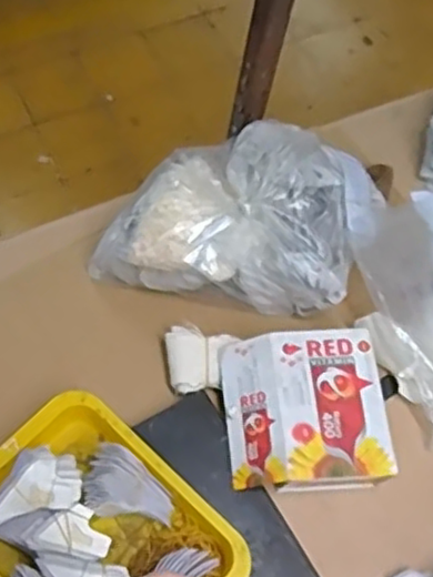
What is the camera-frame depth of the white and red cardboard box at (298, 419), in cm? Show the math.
Edge pixels: (224, 411), (386, 411)
Actual span across the line of sight ≈ 17.1 cm
Apparent span = 386 - 224 = 162 px
Focal length ≈ 720 px
Distance from the camera = focal length * actual span / apparent span = 720 * 17.1 / 162 = 76.0 cm
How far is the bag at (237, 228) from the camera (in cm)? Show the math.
Edge pixels: (124, 206), (383, 206)
Actual span across the line of sight ≈ 30.2 cm
Apparent span = 383 - 124 = 259 px
Distance from the camera = focal length * actual span / apparent span = 720 * 30.2 / 259 = 84.0 cm
